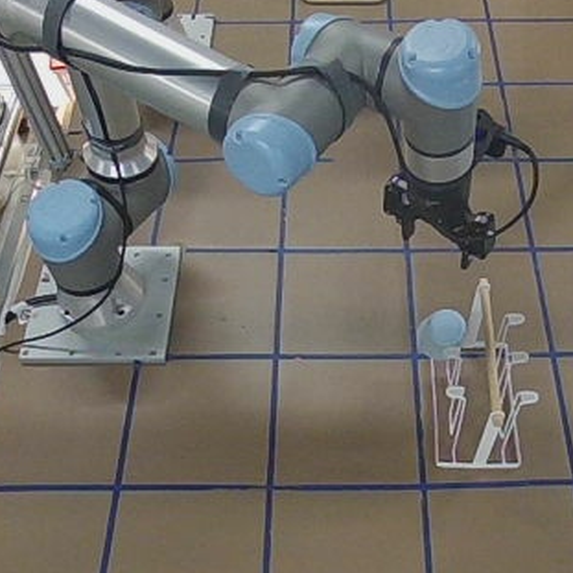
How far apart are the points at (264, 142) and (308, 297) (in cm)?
64.8
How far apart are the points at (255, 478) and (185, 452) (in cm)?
12.4
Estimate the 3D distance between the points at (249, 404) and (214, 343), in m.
0.138
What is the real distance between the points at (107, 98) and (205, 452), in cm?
53.7
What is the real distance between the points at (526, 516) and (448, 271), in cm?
48.4
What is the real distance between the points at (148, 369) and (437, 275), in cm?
55.0
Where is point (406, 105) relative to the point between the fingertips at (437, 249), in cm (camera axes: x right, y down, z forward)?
-6.6, -9.0, -25.1
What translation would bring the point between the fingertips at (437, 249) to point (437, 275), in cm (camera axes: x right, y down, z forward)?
4.9, -2.3, 34.7
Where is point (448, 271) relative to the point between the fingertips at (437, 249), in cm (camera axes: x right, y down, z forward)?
7.0, -3.1, 35.2
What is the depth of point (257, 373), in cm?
116.6
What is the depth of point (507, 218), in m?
1.339
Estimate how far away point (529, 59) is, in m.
1.585
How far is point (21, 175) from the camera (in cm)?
251.5
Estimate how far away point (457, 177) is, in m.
0.739
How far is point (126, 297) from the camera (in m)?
1.165
